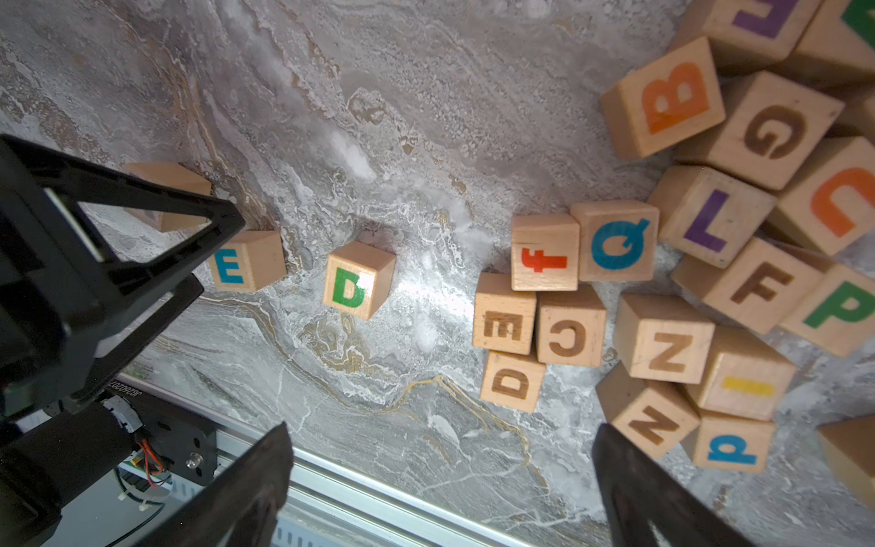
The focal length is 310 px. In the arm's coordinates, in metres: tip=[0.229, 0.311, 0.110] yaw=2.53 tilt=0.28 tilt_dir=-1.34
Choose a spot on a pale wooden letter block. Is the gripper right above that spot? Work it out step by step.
Pale wooden letter block: at (715, 209)
Where the gripper would land: (467, 334)
Offset right in the picture ≈ 0.096 m
Offset up in the picture ≈ 0.063 m
Picture right, in the arm's axes = (cos(yaw), sin(yaw)) = (cos(2.53), sin(2.53)) = (-0.819, 0.574)
Picture up, in the arm's axes = (-sin(yaw), cos(yaw)) = (-0.574, -0.819)
Move = offset right · picture right + offset up · picture up = 0.096 · (-0.819, 0.574) + 0.063 · (-0.574, -0.819) = (-0.115, 0.004) m
Target = tip + move = (0.229, 0.311) + (-0.115, 0.004) = (0.114, 0.315) m
Length of the move = √((-0.115)² + 0.004²) = 0.115 m
Lined up (within 0.02 m)? 0.115 ≥ 0.02, so no
